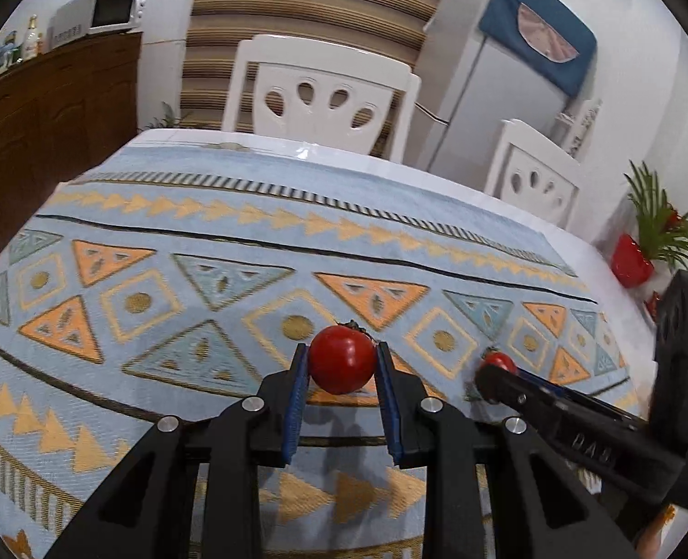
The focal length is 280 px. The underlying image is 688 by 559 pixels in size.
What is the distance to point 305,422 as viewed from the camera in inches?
5.00

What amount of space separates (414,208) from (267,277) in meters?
0.20

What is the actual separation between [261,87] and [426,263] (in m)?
0.46

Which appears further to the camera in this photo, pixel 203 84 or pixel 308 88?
pixel 203 84

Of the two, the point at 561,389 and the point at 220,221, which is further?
the point at 220,221

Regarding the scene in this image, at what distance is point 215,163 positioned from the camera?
0.27m

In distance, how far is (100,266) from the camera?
141 mm

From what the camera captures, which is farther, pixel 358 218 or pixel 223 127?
pixel 223 127

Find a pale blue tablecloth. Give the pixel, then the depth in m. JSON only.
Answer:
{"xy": [230, 227], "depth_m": 0.198}

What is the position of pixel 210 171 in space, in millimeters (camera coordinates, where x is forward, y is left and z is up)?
(246, 132, 108)

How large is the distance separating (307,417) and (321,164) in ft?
0.99

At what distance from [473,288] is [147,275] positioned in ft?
0.82

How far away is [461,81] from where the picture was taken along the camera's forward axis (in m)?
0.76

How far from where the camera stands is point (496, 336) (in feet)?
0.66

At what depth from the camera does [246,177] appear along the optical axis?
0.25m

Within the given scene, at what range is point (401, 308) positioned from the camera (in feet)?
0.63

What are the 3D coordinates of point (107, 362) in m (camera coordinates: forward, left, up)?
(0.107, 0.126, -0.044)

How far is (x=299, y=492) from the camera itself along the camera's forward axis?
101mm
